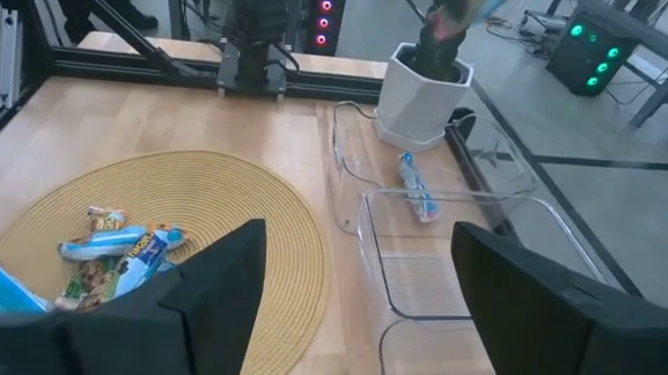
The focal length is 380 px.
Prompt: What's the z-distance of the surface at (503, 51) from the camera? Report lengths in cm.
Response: 357.3

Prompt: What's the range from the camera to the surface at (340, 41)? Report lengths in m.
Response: 2.985

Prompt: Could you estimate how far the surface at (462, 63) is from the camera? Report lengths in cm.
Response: 62.9

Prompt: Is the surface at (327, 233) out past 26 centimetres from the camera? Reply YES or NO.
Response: YES

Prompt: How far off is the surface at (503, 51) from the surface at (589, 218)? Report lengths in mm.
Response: 2162

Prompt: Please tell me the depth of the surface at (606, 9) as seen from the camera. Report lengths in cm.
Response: 309.0

